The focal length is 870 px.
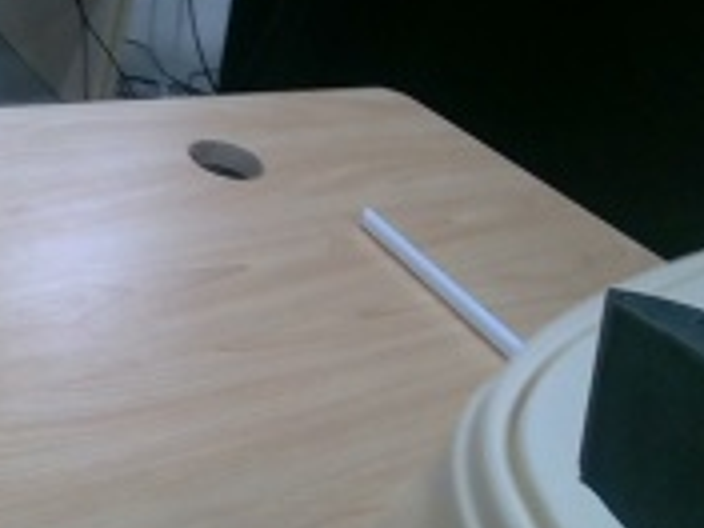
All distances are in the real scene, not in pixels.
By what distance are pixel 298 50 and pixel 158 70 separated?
579 millimetres

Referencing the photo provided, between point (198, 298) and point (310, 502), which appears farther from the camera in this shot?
point (198, 298)

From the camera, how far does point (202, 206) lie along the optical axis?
0.486m

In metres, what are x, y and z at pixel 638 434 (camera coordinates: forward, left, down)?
(0.098, -0.029, 0.018)

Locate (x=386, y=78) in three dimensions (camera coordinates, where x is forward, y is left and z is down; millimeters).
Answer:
(1613, -51, -333)

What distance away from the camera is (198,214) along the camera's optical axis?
0.476 m

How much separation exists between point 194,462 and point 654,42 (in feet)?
3.683

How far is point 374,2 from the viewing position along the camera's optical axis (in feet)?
5.104

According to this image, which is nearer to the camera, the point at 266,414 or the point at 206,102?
the point at 266,414

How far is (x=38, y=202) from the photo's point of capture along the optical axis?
0.430 m

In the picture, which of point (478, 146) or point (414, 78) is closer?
point (478, 146)

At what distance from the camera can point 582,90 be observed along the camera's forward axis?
136.0 cm

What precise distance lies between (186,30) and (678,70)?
44.10 inches

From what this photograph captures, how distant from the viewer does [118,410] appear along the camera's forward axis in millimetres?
331

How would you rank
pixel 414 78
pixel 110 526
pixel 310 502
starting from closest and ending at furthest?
pixel 110 526 < pixel 310 502 < pixel 414 78

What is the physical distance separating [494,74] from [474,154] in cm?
81.3

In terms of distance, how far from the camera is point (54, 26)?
177.4 cm

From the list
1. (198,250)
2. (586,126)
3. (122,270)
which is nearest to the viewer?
(122,270)

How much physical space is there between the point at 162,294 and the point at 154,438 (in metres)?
0.095

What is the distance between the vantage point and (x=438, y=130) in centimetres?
70.7

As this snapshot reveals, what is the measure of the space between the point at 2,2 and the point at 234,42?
2.434 ft

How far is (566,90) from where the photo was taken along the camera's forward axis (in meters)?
1.380

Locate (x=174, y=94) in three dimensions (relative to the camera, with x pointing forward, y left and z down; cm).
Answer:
(194.1, 40.6, -38.6)
